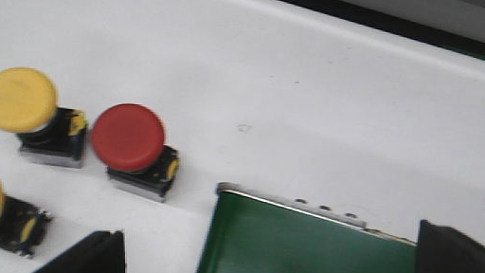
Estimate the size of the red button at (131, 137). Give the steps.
Actual size ≈ 3.7 cm
Edge pixels: (91, 137), (164, 137)
Size in the image = 164 − 91 = 73 px
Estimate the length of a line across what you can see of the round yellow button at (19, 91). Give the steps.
Actual size ≈ 3.5 cm
Edge pixels: (19, 67), (19, 132)
Size in the image = 132 − 67 = 65 px
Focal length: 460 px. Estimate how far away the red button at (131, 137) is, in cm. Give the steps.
Distance from the camera = focal length × actual size ÷ size in the image = 460 × 3.7 ÷ 73 = 23.3 cm
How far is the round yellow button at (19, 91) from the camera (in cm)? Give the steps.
Distance from the camera = focal length × actual size ÷ size in the image = 460 × 3.5 ÷ 65 = 24.8 cm
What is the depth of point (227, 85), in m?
0.344
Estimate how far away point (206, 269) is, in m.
0.231
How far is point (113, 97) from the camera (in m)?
0.330
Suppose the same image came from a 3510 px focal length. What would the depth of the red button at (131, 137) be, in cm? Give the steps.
Distance from the camera = focal length × actual size ÷ size in the image = 3510 × 3.7 ÷ 73 = 177.9 cm
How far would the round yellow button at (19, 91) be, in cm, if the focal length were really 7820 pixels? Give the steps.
Distance from the camera = focal length × actual size ÷ size in the image = 7820 × 3.5 ÷ 65 = 421.1 cm
